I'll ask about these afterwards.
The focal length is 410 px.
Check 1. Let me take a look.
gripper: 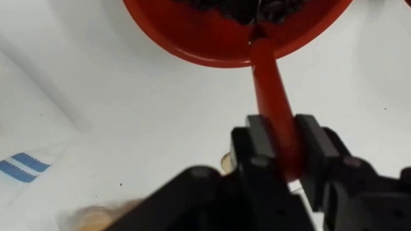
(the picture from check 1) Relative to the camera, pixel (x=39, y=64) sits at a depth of 312 mm.
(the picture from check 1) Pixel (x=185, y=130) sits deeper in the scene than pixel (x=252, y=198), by 280 mm.
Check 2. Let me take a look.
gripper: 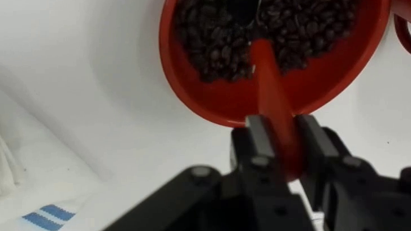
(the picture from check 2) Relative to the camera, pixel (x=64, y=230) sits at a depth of 413 mm.
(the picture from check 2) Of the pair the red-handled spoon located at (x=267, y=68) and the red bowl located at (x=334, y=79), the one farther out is the red bowl.
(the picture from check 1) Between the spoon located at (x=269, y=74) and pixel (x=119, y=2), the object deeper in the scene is pixel (x=119, y=2).
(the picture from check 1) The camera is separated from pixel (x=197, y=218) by 113 mm.
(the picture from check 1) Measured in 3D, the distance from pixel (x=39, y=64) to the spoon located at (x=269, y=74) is 204 mm.
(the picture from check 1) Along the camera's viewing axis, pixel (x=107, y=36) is 309 mm out.
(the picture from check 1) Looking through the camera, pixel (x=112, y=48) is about 317 mm away.
